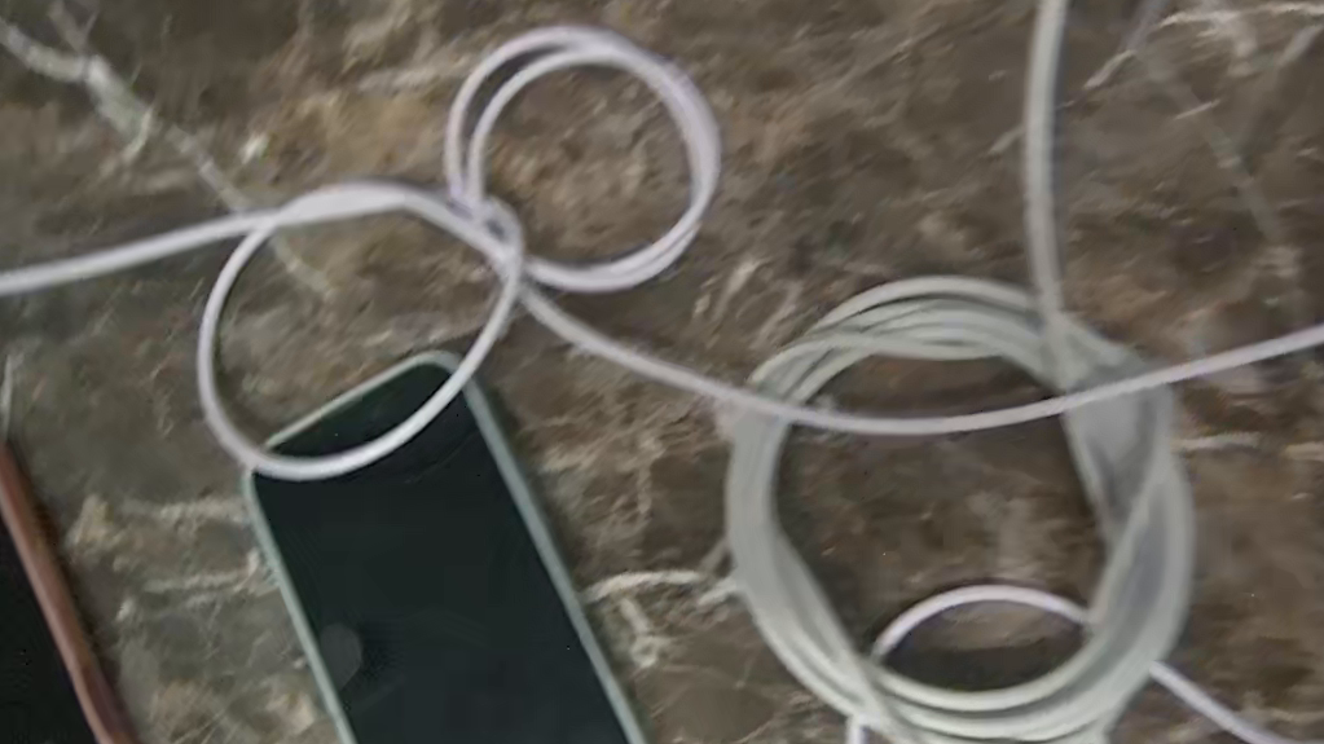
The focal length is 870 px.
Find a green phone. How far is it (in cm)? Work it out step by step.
Location: (456, 655)
Edges: (325, 707), (576, 593)
Size in pixels = √((576 − 325)² + (707 − 593)²) = 276 px
Real size ≈ 7.7 cm
Distance = focal length × real size ÷ size in pixels = 870 × 7.7 ÷ 276 = 24.3 cm
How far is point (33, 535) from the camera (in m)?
0.262
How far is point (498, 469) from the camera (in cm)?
25.4
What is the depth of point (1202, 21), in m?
0.288
